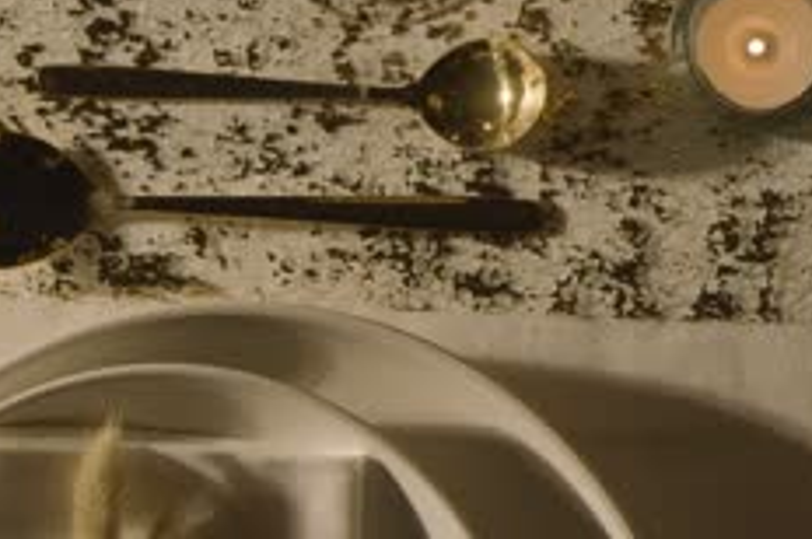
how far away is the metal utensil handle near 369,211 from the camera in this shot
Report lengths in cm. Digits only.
71.3

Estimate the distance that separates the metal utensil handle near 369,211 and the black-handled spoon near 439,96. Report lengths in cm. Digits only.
3.8

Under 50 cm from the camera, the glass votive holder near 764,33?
No.

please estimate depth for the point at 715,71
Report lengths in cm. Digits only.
71.3

